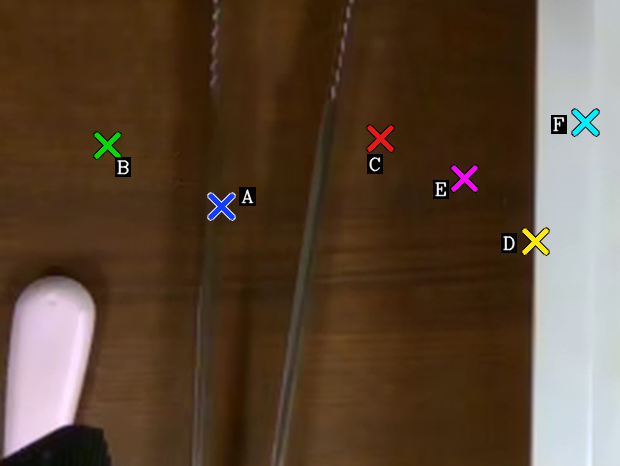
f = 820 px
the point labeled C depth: 0.26m
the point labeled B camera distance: 0.27m
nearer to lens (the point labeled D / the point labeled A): the point labeled D
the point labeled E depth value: 0.26m
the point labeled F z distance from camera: 0.21m
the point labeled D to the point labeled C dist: 0.07m
